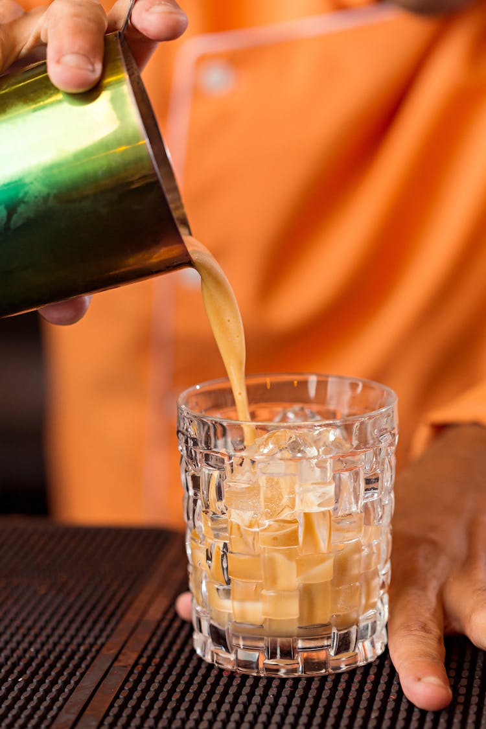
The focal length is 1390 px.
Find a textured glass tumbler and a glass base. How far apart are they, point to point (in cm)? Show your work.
Textured glass tumbler: at (289, 523), depth ≈ 49.8 cm
Glass base: at (291, 649), depth ≈ 50.7 cm
Gap across the image ≈ 4.7 cm
Depth gap = 50.7 − 49.8 = 0.9 cm
Distance = √(gap across the image² + depth gap²) = √(4.7² + 0.9²) = 4.8 cm
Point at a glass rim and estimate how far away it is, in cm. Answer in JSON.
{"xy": [284, 378], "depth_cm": 56.7}
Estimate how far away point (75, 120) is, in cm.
48.5
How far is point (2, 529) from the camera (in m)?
0.667
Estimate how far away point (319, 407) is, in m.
0.563
